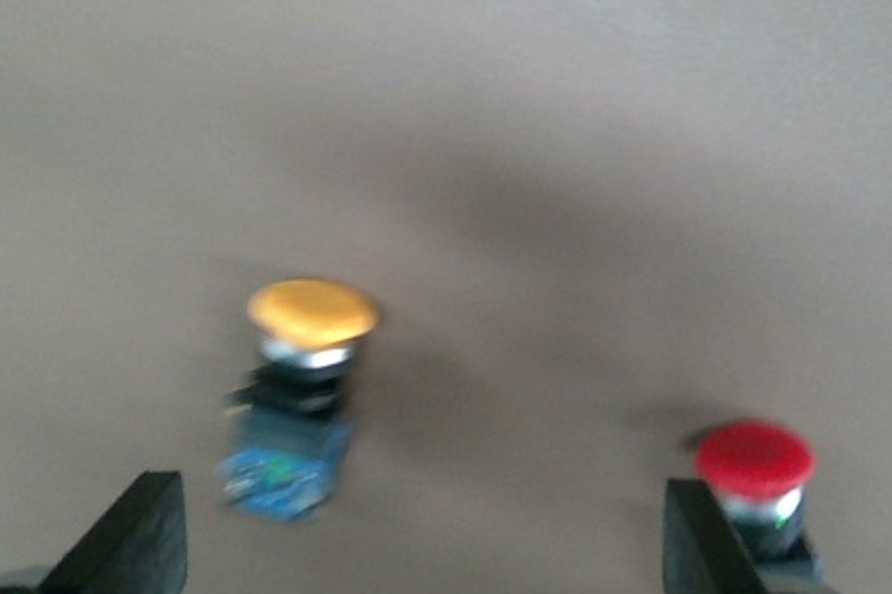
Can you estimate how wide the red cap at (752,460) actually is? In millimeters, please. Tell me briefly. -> The red cap at (752,460): about 38 millimetres.
